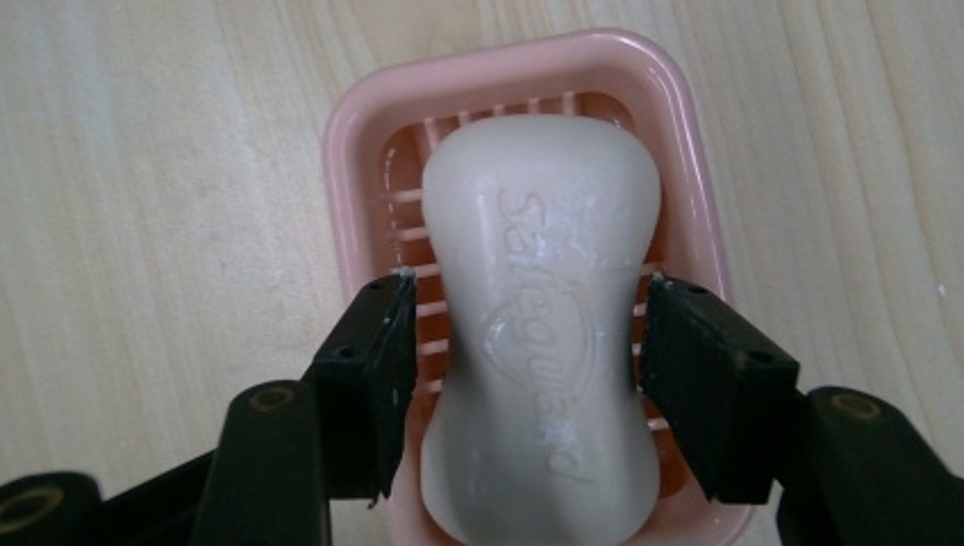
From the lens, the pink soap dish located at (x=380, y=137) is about 4 inches away.
